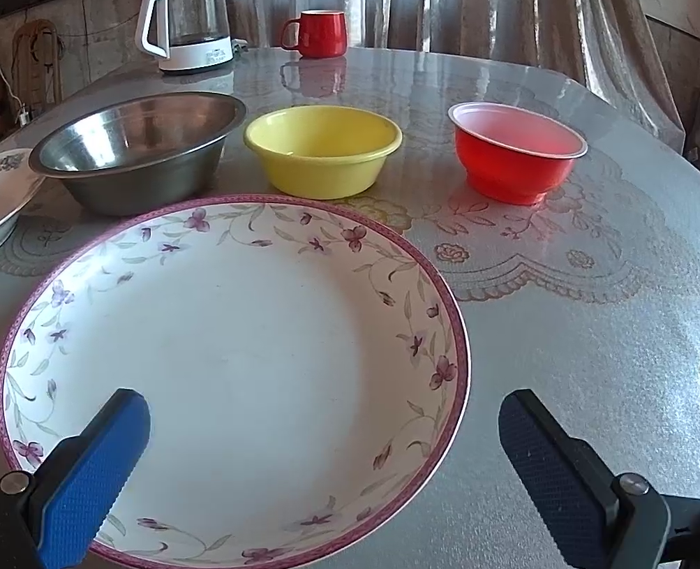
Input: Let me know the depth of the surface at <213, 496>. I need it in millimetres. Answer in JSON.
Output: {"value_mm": 138}
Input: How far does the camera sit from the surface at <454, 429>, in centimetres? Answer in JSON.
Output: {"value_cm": 14}
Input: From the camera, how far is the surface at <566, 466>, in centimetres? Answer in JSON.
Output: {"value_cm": 7}
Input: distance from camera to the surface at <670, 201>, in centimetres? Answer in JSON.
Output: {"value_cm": 35}
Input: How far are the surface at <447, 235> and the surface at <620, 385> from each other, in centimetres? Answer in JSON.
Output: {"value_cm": 15}
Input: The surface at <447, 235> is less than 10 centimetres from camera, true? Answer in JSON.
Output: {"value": false}
